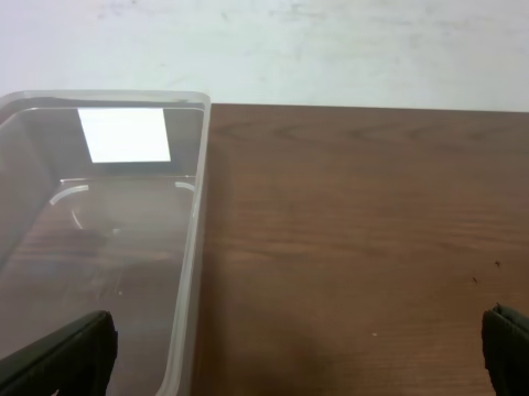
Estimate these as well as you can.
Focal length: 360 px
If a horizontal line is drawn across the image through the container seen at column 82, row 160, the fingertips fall below it.
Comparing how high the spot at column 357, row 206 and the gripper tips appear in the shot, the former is higher.
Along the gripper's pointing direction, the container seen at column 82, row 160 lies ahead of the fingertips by 0.287 metres.
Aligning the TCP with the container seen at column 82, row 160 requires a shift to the left.
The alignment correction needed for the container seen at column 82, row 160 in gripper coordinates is 0.245 metres left and 0.058 metres down.
